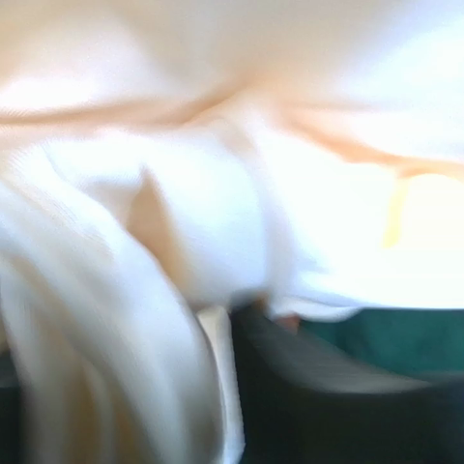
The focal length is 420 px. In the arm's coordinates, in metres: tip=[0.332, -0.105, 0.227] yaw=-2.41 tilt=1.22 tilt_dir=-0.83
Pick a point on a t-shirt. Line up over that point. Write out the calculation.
T-shirt: pixel (120, 319)
Spot straight below the gripper: (167, 287)
Error right in the image ≈ -0.010 m
Error up in the image ≈ -0.019 m
Image right, in the arm's axes = (cos(yaw), sin(yaw)) = (cos(-2.41), sin(-2.41)) = (-0.744, -0.668)
Image up, in the arm's axes = (-sin(yaw), cos(yaw)) = (0.668, -0.744)
Move = error right * image right + error up * image up = -0.010 * (-0.744, -0.668) + (-0.019) * (0.668, -0.744) = (-0.005, 0.021) m
New position = tip + move = (0.332, -0.105) + (-0.005, 0.021) = (0.327, -0.084) m
Distance to move = sqrt((-0.005)^2 + 0.021^2) = 0.022 m
Lined up before the move (within 0.02 m)? 0.022 >= 0.02, so no
